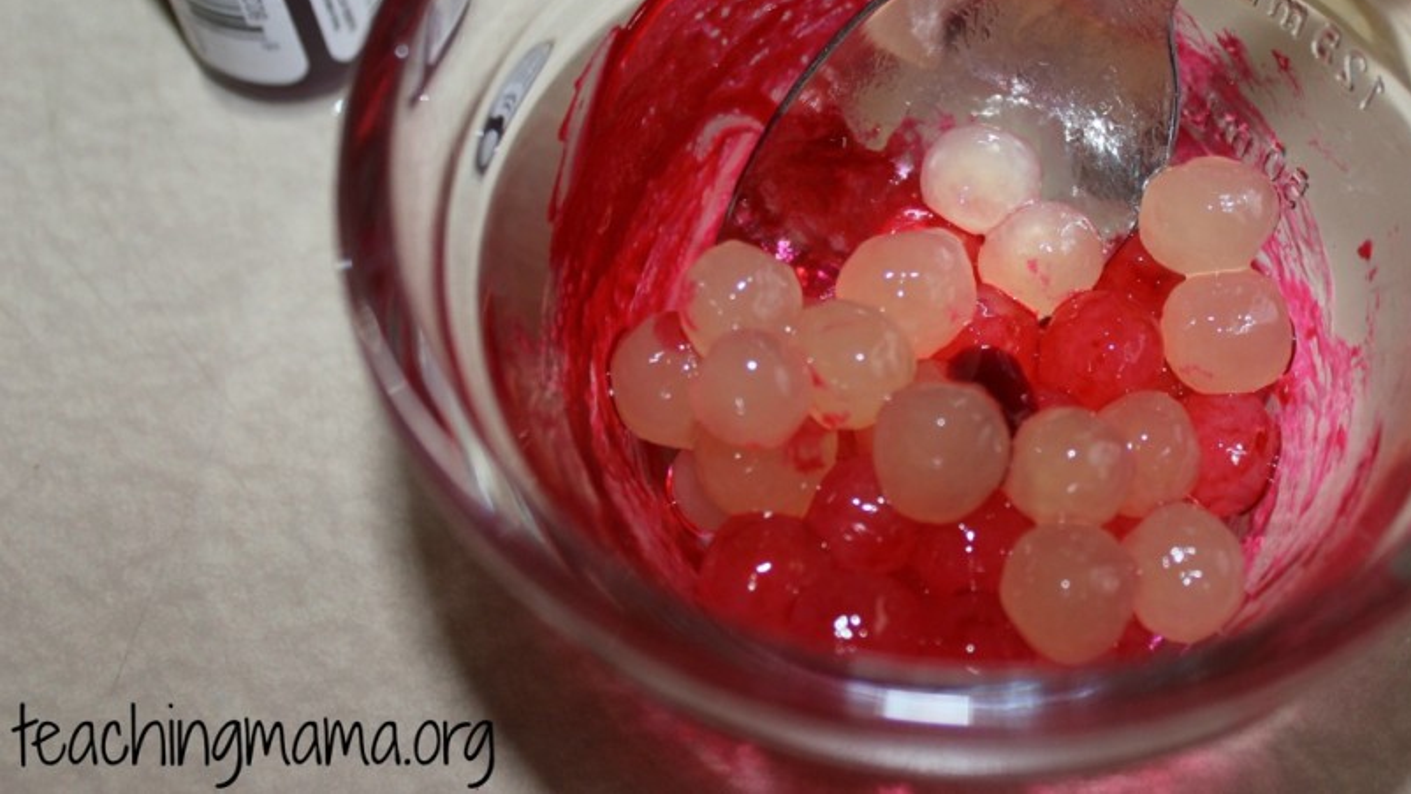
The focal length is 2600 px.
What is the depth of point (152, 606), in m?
0.244
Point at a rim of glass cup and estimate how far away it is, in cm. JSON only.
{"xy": [922, 689], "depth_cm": 19.2}
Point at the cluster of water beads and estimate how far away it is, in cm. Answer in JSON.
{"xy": [977, 418], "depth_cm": 22.3}
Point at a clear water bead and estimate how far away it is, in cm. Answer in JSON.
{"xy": [764, 472], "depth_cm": 23.0}
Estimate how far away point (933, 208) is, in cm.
25.3
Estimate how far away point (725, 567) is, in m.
0.223
